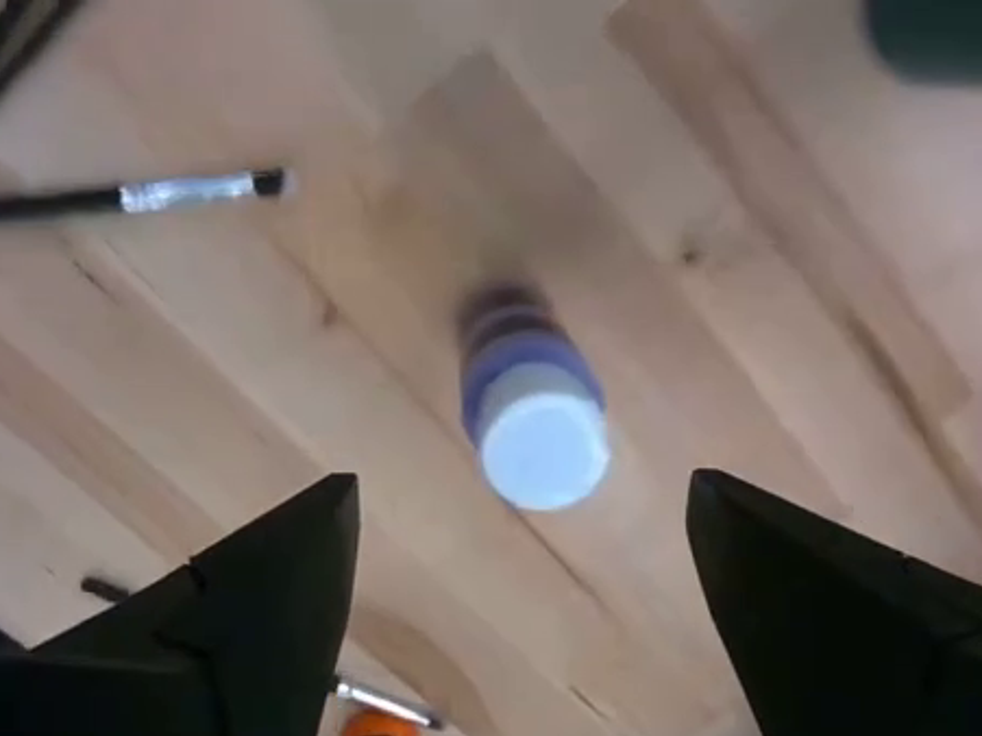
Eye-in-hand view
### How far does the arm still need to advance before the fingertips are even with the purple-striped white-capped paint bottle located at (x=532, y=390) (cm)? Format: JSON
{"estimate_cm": 3.8}

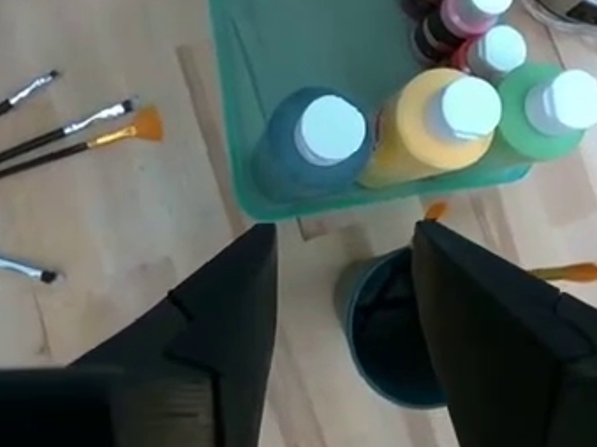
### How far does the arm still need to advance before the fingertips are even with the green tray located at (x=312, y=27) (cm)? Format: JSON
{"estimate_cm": 32.1}

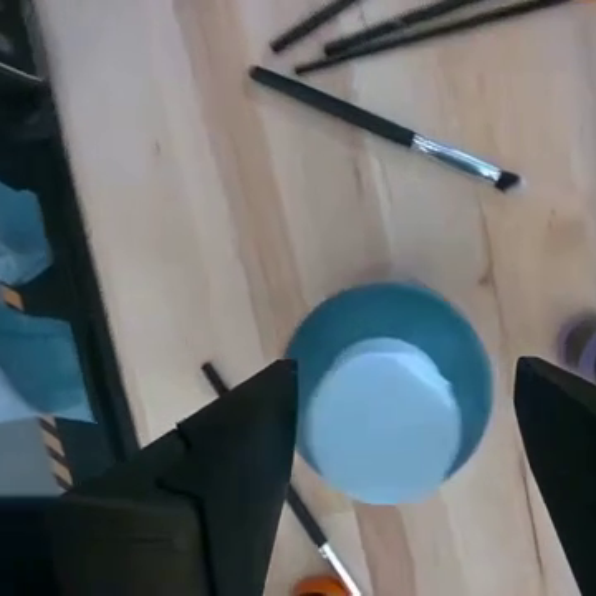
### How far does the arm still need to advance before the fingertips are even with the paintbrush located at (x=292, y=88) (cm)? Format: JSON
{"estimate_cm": 16.7}

